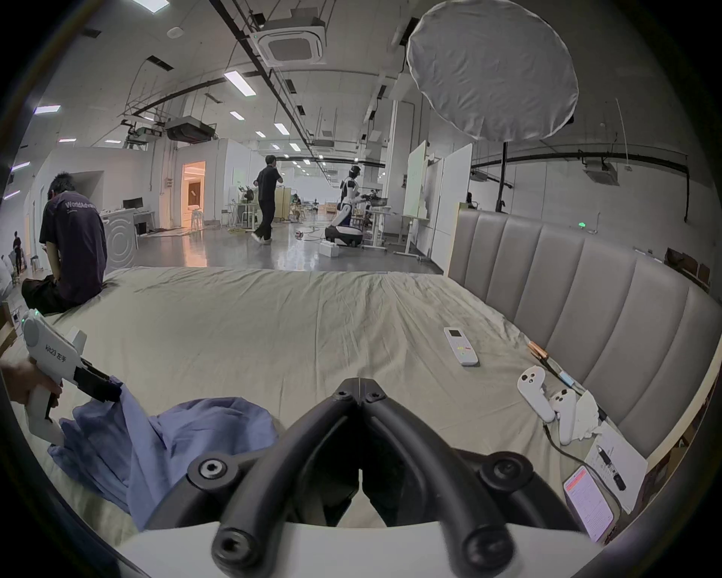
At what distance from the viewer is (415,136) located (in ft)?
16.066

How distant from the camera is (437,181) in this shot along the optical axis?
319.5 cm

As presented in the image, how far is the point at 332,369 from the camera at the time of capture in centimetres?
38.5

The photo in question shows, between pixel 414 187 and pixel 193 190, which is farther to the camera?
pixel 193 190

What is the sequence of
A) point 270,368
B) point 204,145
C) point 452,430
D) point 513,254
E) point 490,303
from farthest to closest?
point 204,145 > point 490,303 > point 513,254 > point 270,368 > point 452,430

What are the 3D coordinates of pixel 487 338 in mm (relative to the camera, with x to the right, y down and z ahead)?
(344, 135, 510)

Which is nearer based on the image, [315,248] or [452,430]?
[452,430]

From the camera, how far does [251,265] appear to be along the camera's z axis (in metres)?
2.621

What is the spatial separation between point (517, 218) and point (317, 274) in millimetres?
802

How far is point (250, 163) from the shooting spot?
5.949 m

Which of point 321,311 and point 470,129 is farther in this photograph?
point 470,129

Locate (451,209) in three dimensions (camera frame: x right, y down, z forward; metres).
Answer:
(1.250, -1.109, 2.651)

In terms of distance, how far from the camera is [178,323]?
423mm

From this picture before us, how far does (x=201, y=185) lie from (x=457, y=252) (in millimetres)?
7775

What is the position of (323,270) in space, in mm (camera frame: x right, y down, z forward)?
(-456, -230, 2553)

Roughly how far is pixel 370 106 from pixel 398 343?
740.4 centimetres

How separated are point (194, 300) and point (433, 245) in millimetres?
3394

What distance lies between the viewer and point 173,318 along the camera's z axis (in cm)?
43.8

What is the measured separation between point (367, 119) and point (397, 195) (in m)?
3.160

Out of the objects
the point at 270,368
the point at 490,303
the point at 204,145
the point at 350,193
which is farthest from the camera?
the point at 204,145

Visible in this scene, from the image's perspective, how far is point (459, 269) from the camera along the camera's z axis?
902 millimetres

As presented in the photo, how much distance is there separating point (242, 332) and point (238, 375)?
14.5 cm

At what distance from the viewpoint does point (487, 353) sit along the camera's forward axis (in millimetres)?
453
